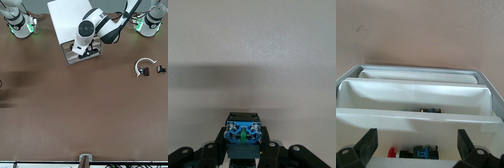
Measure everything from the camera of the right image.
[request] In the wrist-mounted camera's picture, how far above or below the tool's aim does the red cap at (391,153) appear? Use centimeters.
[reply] Jog 4.9 cm down.
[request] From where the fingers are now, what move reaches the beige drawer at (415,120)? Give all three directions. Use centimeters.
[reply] The fingertips need to go 0.4 cm to the left, 1.3 cm up and 1.8 cm forward.
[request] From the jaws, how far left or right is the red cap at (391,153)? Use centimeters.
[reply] I'd say 4.5 cm to the left.
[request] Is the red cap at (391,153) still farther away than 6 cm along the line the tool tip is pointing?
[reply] no
